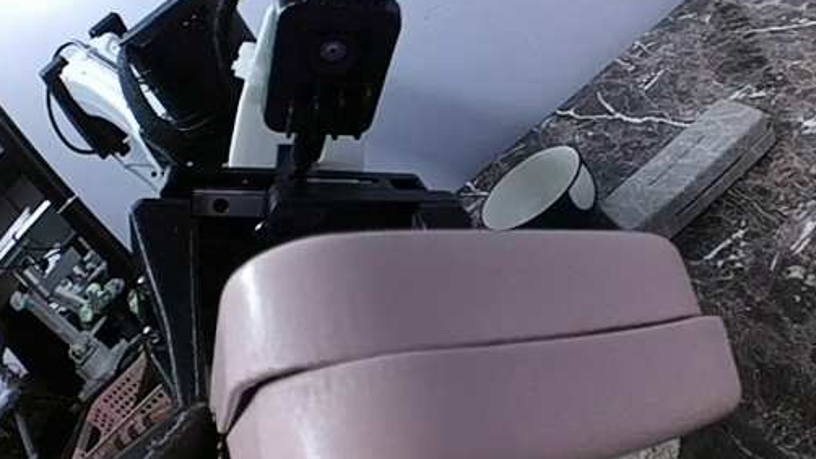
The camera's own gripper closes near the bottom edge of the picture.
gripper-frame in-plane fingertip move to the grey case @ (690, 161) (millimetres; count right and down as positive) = [+200, +101]
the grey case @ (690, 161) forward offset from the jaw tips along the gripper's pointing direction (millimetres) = 334
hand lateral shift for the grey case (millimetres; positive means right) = +200
